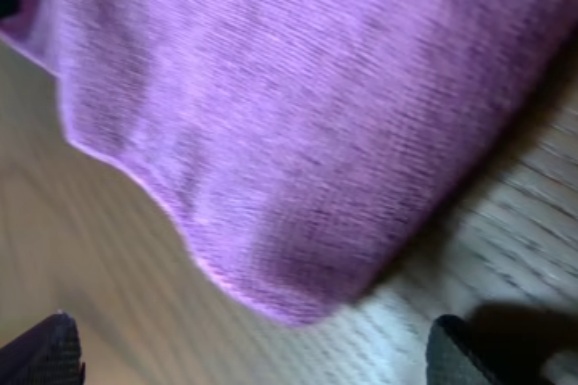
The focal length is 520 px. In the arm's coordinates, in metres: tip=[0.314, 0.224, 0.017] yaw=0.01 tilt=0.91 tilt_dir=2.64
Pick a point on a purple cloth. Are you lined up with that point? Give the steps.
Purple cloth: pixel (293, 31)
Where the gripper would land if lowered straight down: (329, 326)
Offset right in the picture ≈ -0.014 m
Offset up in the picture ≈ 0.064 m
Picture right, in the arm's axes = (cos(yaw), sin(yaw)) = (cos(0.01), sin(0.01)) = (1.000, 0.010)
Picture up, in the arm's axes = (-sin(yaw), cos(yaw)) = (-0.010, 1.000)
Move = offset right × picture right + offset up × picture up = -0.014 × (1.000, 0.010) + 0.064 × (-0.010, 1.000) = (-0.015, 0.064) m
New position = tip + move = (0.314, 0.224) + (-0.015, 0.064) = (0.299, 0.288) m
Length of the move = √((-0.015)² + 0.064²) = 0.066 m
Lined up (within 0.02 m)? 0.066 ≥ 0.02, so no
